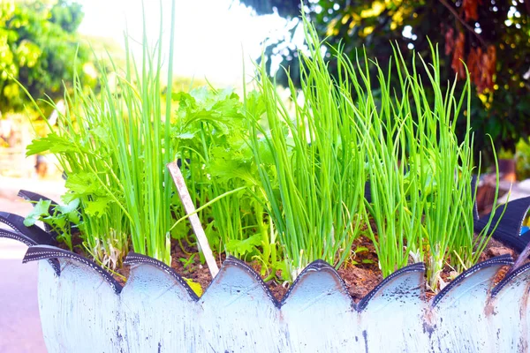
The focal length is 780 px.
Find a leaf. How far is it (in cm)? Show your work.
Position in the image: (50, 146)
Edges: (27, 146), (72, 144)
Size in pixels = √((72 − 27)² + (146 − 144)²) = 45 px
Physical size ≈ 5.9 cm
Distance from the camera = focal length × physical size ÷ size in pixels = 780 × 5.9 ÷ 45 = 102.3 cm
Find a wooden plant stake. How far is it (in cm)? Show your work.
Position in the image: (193, 217)
Edges: (171, 162), (215, 274)
Size in pixels = √((215 − 171)² + (274 − 162)²) = 120 px
Physical size ≈ 14.9 cm
Distance from the camera = focal length × physical size ÷ size in pixels = 780 × 14.9 ÷ 120 = 96.8 cm
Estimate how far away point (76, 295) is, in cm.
92.4
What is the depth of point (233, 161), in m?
0.978
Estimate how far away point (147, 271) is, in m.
0.856
